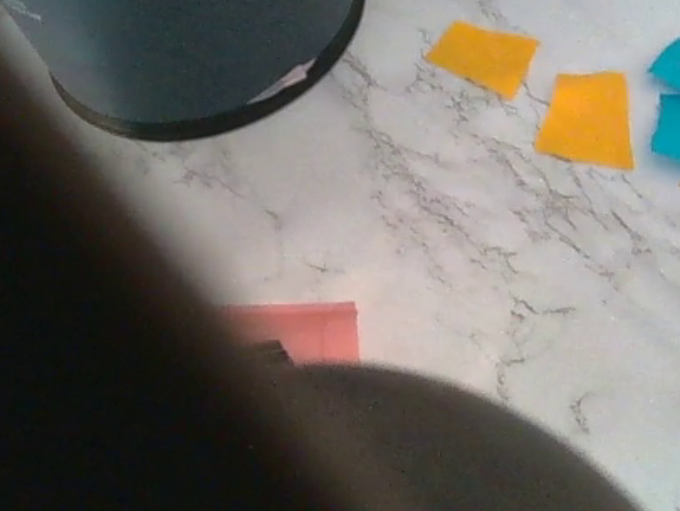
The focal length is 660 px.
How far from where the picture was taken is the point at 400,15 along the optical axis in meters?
0.435

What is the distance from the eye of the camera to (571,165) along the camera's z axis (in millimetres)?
364

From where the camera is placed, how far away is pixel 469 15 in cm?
42.6

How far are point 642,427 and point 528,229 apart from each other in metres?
0.109

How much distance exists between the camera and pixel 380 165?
38.1 centimetres

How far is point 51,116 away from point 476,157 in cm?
28.1

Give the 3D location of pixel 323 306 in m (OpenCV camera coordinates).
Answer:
(-0.009, 0.026, 0.343)

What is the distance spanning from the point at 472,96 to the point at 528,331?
15.0 centimetres

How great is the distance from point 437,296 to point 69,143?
259mm

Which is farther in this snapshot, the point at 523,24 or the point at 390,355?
the point at 523,24

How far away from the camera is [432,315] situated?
1.101 ft

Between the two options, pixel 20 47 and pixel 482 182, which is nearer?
pixel 482 182

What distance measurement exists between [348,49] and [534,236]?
6.93 inches

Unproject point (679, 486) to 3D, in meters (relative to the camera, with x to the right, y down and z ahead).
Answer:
(0.142, 0.097, 0.286)

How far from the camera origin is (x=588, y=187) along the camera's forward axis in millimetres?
356

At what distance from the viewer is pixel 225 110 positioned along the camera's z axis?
395mm

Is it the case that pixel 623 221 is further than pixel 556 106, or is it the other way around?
pixel 556 106

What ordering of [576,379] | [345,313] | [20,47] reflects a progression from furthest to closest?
1. [20,47]
2. [345,313]
3. [576,379]

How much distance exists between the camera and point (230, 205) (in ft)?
1.258

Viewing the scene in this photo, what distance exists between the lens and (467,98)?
39.5 centimetres

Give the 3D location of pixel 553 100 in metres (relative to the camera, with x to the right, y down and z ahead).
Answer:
(0.125, -0.091, 0.385)

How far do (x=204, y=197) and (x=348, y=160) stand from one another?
8.8cm

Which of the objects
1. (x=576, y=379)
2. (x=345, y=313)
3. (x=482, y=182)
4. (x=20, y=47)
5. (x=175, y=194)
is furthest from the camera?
(x=20, y=47)
